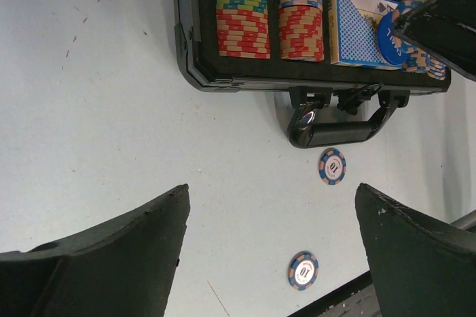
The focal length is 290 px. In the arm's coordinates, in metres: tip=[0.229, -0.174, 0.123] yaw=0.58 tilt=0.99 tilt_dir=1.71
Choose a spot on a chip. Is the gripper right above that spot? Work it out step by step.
Chip: pixel (303, 267)
Going straight down, the gripper lands at: (197, 175)
Error right in the image ≈ 0.116 m
Error up in the image ≈ -0.106 m
Image right, in the arm's axes = (cos(yaw), sin(yaw)) = (cos(0.58), sin(0.58)) = (0.836, 0.548)
Image up, in the arm's axes = (-sin(yaw), cos(yaw)) = (-0.548, 0.836)
Move = error right × image right + error up × image up = 0.116 × (0.836, 0.548) + (-0.106) × (-0.548, 0.836) = (0.155, -0.025) m
New position = tip + move = (0.229, -0.174) + (0.155, -0.025) = (0.384, -0.199) m
Distance to move = √(0.155² + (-0.025)²) = 0.157 m
Lined up (within 0.02 m)? 0.157 ≥ 0.02, so no
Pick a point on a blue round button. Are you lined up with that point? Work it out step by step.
Blue round button: pixel (391, 50)
Going straight down, the gripper lands at: (197, 175)
Error right in the image ≈ 0.165 m
Error up in the image ≈ 0.115 m
Image right, in the arm's axes = (cos(yaw), sin(yaw)) = (cos(0.58), sin(0.58)) = (0.836, 0.548)
Image up, in the arm's axes = (-sin(yaw), cos(yaw)) = (-0.548, 0.836)
Move = error right × image right + error up × image up = 0.165 × (0.836, 0.548) + 0.115 × (-0.548, 0.836) = (0.075, 0.187) m
New position = tip + move = (0.229, -0.174) + (0.075, 0.187) = (0.304, 0.013) m
Distance to move = √(0.075² + 0.187²) = 0.201 m
Lined up (within 0.02 m)? 0.201 ≥ 0.02, so no
